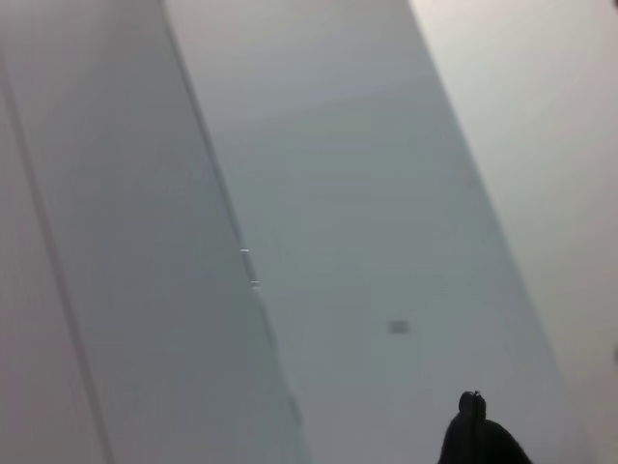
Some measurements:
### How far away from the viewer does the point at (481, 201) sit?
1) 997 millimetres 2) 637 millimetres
1)

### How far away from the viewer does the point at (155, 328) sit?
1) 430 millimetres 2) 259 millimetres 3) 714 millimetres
3)

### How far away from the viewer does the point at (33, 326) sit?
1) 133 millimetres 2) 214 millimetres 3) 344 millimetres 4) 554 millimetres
4)

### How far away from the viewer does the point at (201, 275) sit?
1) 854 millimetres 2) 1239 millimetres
1)

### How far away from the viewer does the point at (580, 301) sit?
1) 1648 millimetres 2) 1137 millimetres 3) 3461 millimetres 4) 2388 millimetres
1)

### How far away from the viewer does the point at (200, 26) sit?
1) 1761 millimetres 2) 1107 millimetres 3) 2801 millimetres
2)

